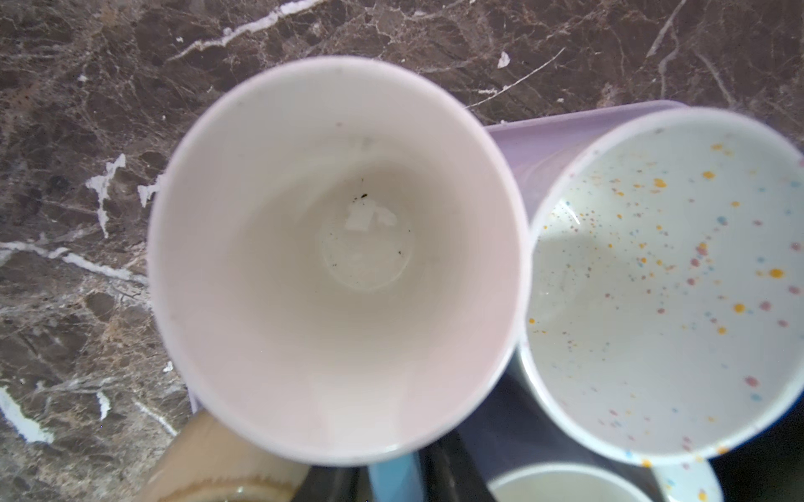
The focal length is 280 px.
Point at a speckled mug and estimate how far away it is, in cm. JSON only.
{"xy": [660, 358], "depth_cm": 10.5}
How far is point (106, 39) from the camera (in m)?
0.155
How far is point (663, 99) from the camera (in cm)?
16.4
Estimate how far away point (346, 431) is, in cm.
6.6
